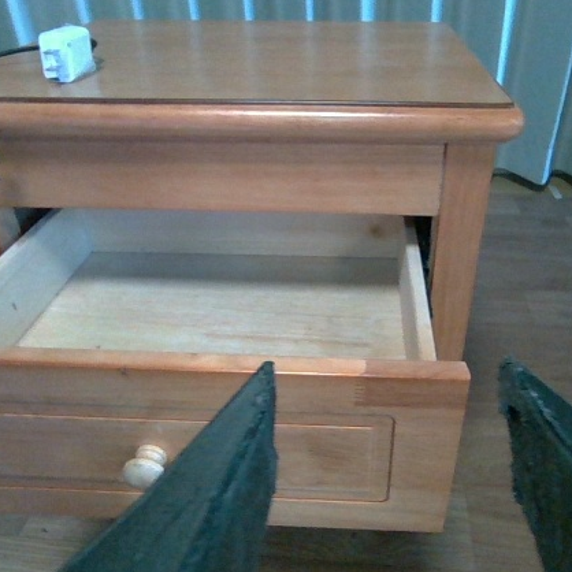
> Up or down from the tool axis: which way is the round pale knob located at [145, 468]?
Down.
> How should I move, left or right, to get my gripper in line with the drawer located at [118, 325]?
Left.
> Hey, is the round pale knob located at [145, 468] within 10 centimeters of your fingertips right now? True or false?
False.
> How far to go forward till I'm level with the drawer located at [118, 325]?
31.7 centimeters.
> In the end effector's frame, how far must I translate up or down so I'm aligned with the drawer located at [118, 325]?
Down: 23.3 centimeters.
